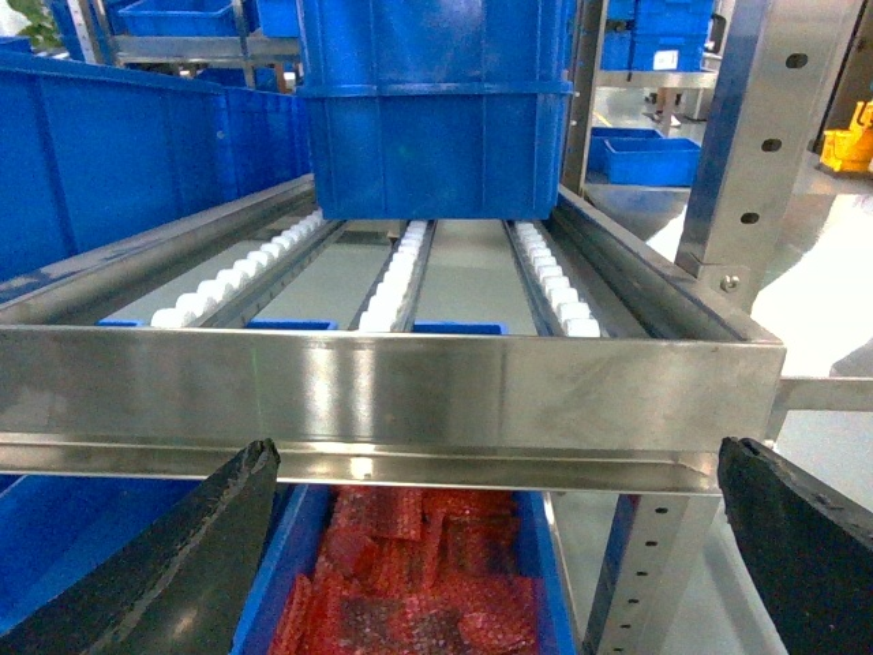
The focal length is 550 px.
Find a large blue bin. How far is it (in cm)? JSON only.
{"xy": [438, 98], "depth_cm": 67.7}
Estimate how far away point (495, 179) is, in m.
0.713
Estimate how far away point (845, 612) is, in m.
0.073
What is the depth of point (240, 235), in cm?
68.8
